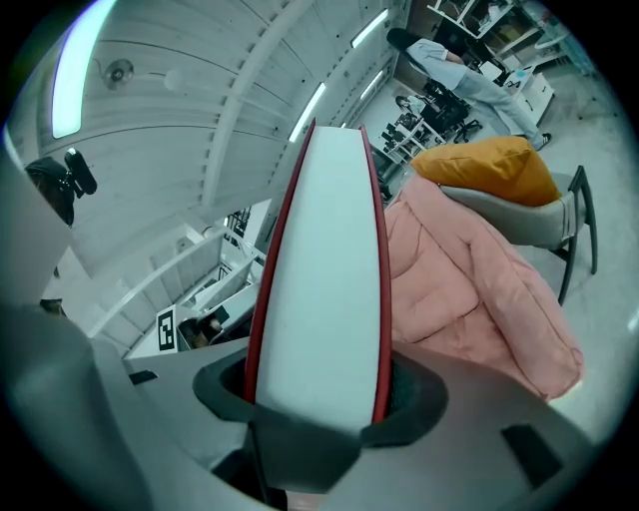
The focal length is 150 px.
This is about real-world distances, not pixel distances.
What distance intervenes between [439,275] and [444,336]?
9.33 inches

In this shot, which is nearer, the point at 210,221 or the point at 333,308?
the point at 333,308

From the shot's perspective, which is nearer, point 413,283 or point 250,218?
point 413,283

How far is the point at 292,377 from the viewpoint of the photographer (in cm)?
6.9

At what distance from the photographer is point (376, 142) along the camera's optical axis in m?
4.028

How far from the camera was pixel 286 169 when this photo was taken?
354.6cm

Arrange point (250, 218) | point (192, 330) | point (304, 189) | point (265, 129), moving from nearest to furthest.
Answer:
point (304, 189)
point (192, 330)
point (265, 129)
point (250, 218)

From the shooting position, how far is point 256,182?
119.28 inches

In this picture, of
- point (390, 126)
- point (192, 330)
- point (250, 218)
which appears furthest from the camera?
point (250, 218)

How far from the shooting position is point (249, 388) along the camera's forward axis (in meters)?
0.064

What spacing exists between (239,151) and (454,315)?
307.5 cm

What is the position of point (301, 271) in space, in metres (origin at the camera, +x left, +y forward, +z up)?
(0.011, 0.089, -0.008)

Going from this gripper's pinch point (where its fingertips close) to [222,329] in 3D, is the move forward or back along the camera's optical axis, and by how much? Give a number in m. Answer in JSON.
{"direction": "forward", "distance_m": 0.040}

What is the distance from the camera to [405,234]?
52.9cm

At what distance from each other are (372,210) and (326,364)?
0.103 meters

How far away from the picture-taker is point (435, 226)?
42.8cm

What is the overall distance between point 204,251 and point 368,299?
159.8cm

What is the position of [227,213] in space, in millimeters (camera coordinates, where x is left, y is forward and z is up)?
(1711, 2471, 846)

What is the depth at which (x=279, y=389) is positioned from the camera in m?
0.066

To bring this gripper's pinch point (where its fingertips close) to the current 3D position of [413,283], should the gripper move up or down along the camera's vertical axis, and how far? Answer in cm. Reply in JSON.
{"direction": "down", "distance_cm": 5.0}

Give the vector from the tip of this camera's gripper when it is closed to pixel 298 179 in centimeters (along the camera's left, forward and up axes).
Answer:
(1.0, 0.0, 11.4)

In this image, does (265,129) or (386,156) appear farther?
(386,156)

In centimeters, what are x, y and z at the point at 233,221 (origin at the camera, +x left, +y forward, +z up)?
(272.3, 429.4, 118.8)

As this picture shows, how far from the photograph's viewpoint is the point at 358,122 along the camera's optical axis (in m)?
3.739

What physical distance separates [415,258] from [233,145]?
2.694 metres

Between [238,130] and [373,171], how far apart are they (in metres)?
2.638

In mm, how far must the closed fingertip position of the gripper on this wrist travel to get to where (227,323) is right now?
109
